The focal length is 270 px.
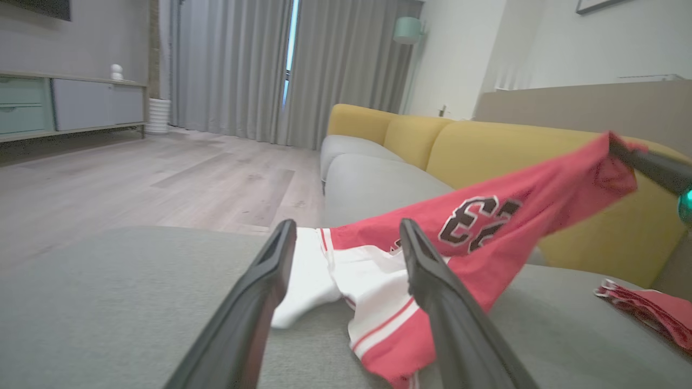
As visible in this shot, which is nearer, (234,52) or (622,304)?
(622,304)

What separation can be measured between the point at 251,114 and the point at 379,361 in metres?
3.701

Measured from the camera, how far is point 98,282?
26.8cm

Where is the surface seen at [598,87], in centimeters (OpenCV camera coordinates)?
(97.5, -45.8, 97.0)

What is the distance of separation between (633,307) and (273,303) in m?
0.553

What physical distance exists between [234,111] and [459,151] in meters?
3.041

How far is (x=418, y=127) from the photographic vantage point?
6.236 ft

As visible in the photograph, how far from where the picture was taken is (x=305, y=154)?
10.456ft

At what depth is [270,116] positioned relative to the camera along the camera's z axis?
3.472m

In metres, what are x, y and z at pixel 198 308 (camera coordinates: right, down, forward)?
(-0.143, 0.100, 0.253)

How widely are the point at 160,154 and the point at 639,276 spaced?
2.742m

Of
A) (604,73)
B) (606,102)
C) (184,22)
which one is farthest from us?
(184,22)

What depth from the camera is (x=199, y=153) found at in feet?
7.723

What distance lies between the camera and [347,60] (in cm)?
335.4

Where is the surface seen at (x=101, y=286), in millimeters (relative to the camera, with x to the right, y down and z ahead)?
(-253, 84, 264)

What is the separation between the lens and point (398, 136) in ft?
7.560

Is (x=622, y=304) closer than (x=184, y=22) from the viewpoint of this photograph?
Yes

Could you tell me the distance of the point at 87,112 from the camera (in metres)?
1.736

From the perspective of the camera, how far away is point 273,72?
330.6 cm

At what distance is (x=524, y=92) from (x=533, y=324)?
4.892 feet

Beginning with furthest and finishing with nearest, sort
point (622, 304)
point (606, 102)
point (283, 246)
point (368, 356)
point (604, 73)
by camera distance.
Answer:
point (604, 73) → point (606, 102) → point (622, 304) → point (368, 356) → point (283, 246)

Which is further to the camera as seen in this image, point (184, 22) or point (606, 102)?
point (184, 22)

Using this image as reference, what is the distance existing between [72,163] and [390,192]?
1.947 metres
